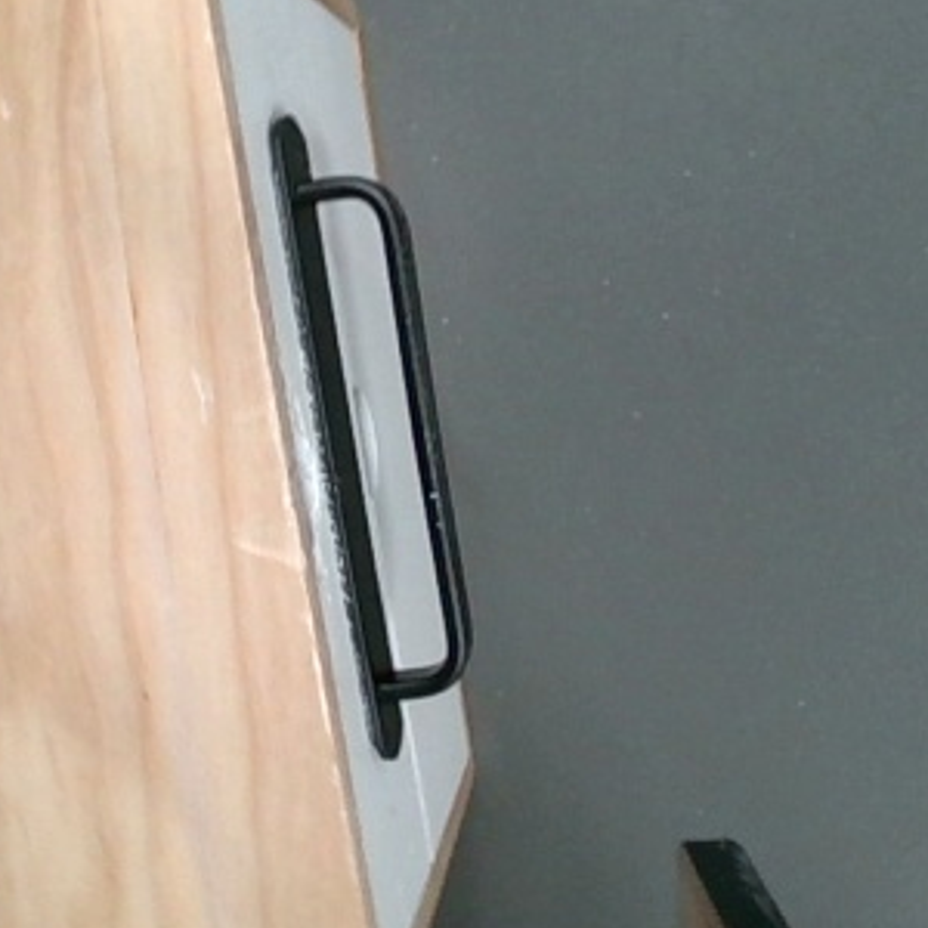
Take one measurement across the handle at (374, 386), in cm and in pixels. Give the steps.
Real size ≈ 16.5 cm
Opposite edges: (340, 178), (425, 693)
Size in the image = √((425 − 340)² + (693 − 178)²) = 522 px
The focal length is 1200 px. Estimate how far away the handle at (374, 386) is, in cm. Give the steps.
Distance = focal length × real size ÷ size in the image = 1200 × 16.5 ÷ 522 = 37.9 cm
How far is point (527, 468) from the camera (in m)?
0.532
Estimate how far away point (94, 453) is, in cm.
33.8
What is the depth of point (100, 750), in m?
0.356
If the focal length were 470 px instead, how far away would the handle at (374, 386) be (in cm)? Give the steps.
Distance = focal length × real size ÷ size in the image = 470 × 16.5 ÷ 522 = 14.9 cm
